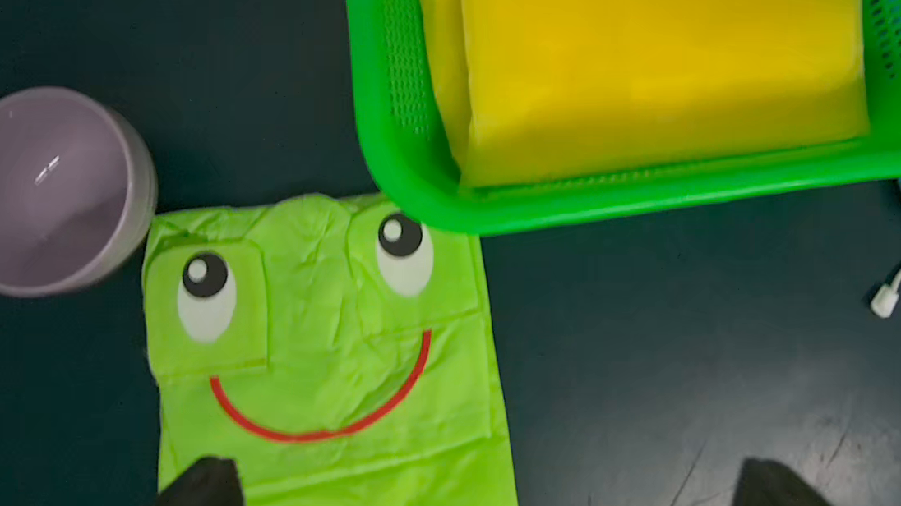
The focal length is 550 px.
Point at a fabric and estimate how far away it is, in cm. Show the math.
Location: (320, 321)
Edges: (161, 412), (497, 368)
Apparent span = √((497 − 161)² + (412 − 368)²) = 339 px
Actual span ≈ 21.5 cm
Depth = focal length × actual span ÷ apparent span = 550 × 21.5 ÷ 339 = 34.9 cm
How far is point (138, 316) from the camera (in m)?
0.38
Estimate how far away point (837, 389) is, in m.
0.36
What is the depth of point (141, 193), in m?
0.34
